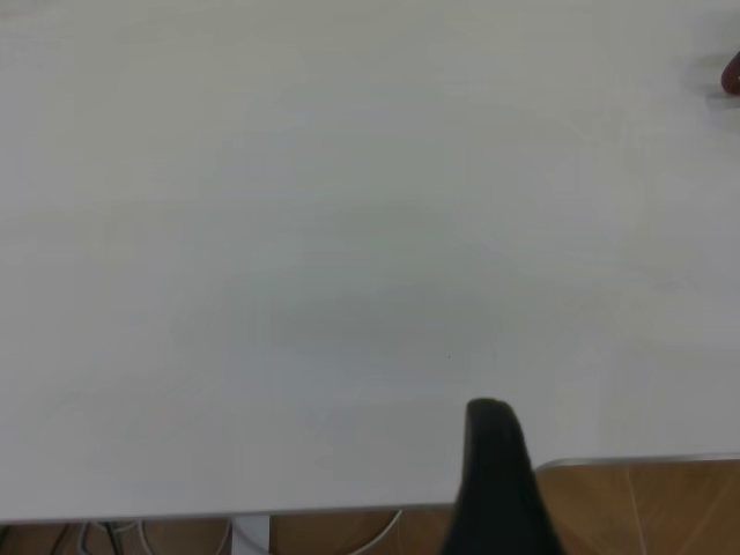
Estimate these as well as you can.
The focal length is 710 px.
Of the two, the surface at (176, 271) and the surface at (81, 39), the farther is the surface at (81, 39).
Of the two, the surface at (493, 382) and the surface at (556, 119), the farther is the surface at (556, 119).
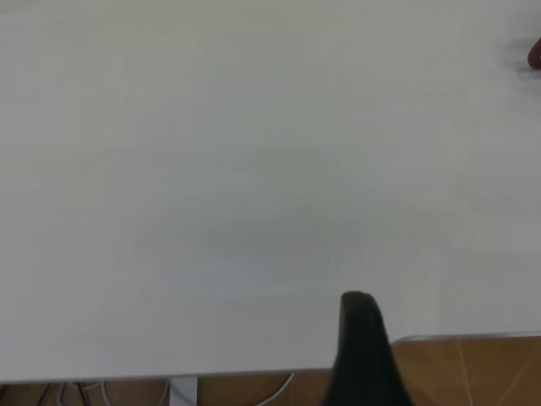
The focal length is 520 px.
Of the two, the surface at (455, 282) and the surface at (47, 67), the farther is the surface at (47, 67).
